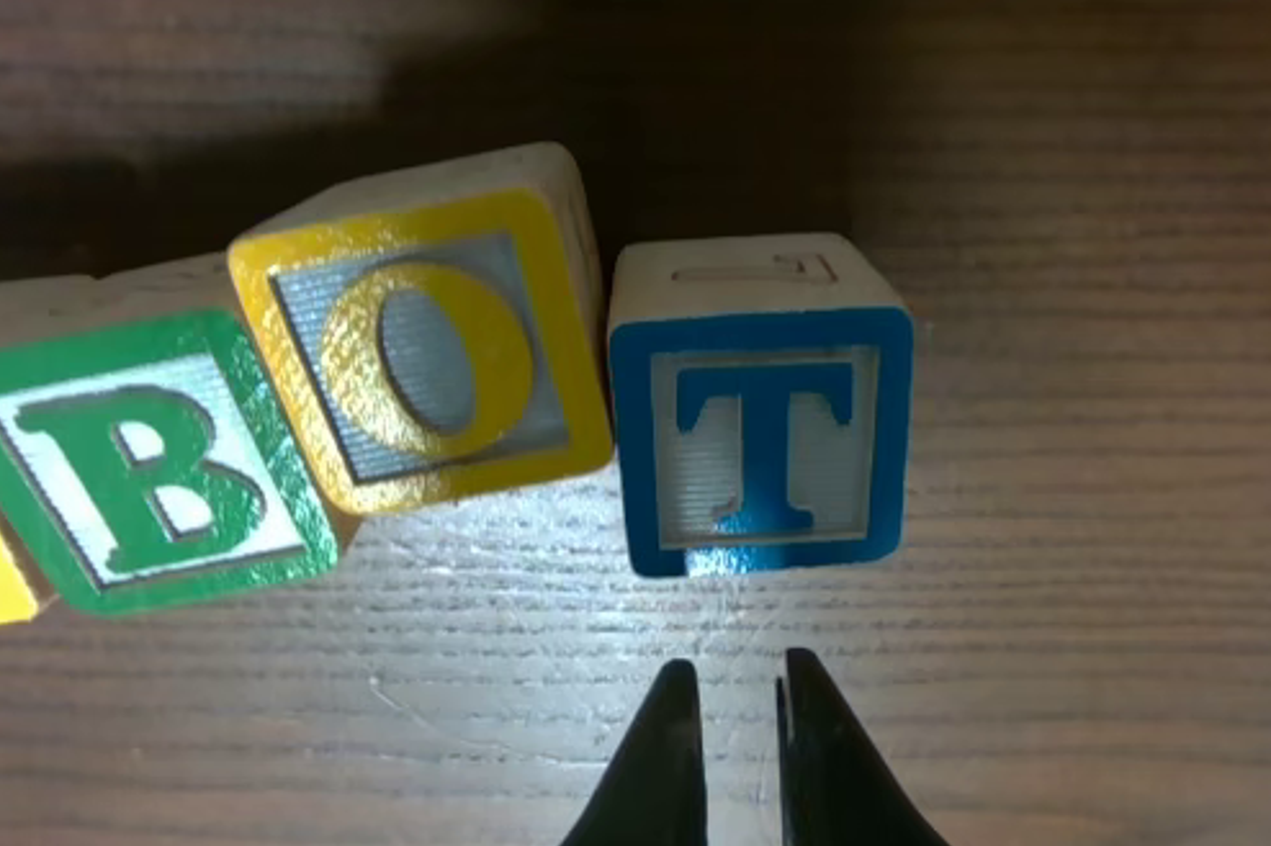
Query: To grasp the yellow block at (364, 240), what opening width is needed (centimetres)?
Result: 3 cm.
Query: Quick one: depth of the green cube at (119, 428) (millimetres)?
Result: 80 mm.
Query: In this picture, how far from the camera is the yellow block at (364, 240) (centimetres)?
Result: 7 cm.
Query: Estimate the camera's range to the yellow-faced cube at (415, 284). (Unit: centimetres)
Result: 8 cm.
